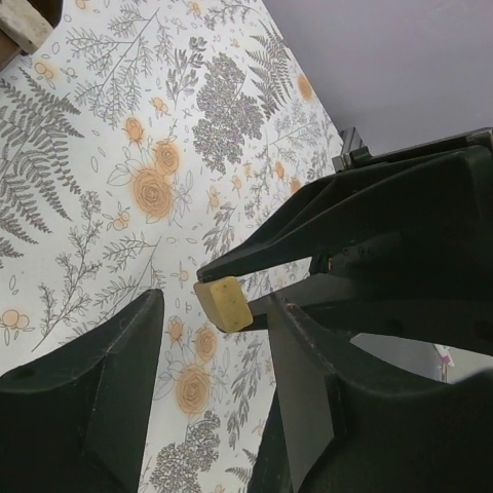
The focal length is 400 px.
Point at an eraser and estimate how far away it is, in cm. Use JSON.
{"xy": [224, 304], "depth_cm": 16.8}
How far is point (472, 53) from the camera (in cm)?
55.1
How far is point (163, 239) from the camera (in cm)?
34.8
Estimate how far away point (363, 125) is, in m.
0.697
